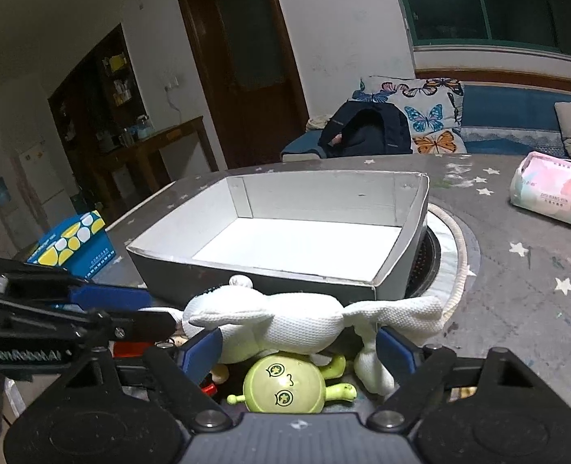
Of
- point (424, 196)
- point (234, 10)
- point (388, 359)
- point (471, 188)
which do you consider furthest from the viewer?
point (234, 10)

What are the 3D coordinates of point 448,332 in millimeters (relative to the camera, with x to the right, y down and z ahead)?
(121, 73, 193)

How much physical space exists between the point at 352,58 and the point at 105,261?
1906mm

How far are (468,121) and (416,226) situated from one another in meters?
1.711

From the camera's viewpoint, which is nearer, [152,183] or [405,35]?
[405,35]

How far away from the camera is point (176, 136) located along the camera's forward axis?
7.420 ft

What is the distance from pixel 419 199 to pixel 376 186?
0.082 meters

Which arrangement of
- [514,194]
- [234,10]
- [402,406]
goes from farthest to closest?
1. [234,10]
2. [514,194]
3. [402,406]

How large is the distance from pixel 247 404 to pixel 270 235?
0.260m

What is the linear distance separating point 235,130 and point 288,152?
137.8 centimetres

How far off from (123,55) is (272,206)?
10.695ft

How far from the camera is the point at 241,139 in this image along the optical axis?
8.593 feet

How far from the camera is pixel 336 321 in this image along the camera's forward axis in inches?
5.48

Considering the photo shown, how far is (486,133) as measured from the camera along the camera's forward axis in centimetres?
141.4

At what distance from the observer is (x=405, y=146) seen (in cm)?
122.0

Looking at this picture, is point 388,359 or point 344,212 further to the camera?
point 344,212

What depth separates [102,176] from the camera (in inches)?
89.28

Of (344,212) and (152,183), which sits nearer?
(344,212)

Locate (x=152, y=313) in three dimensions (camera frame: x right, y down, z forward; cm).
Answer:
(-7.7, 4.5, 15.7)

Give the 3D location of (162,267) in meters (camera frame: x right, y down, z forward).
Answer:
(-0.117, 0.032, 0.271)

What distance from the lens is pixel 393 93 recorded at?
1.477 meters

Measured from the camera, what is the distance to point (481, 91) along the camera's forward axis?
4.429 feet

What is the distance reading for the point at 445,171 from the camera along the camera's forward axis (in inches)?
17.71
